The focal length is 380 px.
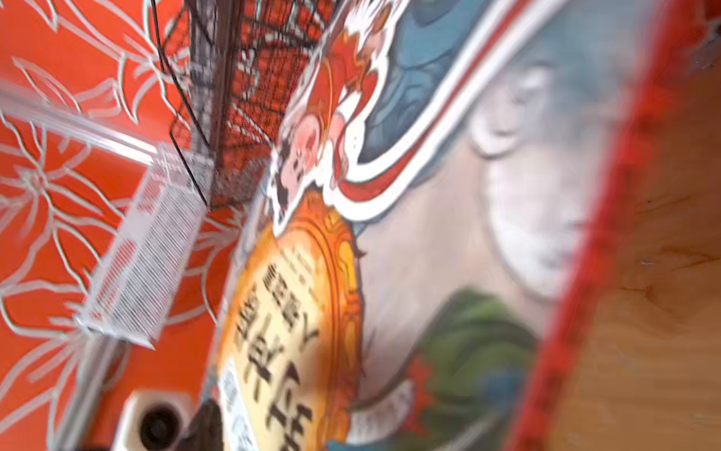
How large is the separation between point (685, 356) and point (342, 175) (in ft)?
0.93

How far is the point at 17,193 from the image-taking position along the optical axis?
554mm

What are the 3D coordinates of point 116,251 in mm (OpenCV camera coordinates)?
(-311, 32, 448)

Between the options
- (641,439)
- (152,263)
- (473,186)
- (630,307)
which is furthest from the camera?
(152,263)

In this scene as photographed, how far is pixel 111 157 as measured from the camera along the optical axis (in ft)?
2.07

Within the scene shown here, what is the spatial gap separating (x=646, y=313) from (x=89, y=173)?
751mm

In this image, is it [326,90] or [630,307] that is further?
[630,307]

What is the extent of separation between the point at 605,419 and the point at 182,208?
1.633ft

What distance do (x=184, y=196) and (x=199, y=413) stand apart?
0.51 meters

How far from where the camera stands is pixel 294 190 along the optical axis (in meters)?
0.13

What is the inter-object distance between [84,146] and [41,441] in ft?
1.45

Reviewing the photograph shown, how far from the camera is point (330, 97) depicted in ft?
0.43

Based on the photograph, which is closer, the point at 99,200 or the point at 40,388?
the point at 40,388

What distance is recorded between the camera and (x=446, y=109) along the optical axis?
7.9 cm

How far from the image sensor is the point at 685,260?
0.985 ft

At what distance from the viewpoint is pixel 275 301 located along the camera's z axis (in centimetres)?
12.6

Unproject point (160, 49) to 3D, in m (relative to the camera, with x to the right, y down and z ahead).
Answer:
(-0.248, -0.205, 0.430)

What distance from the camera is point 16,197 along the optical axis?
552mm

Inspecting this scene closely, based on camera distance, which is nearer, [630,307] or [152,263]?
[630,307]

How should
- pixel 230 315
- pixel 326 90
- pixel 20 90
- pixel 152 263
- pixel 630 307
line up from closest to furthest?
pixel 326 90 → pixel 230 315 → pixel 630 307 → pixel 152 263 → pixel 20 90

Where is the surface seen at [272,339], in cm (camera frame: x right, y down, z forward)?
(-2.8, 3.3, 11.8)

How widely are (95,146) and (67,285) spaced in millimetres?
239

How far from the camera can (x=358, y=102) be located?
4.45 inches
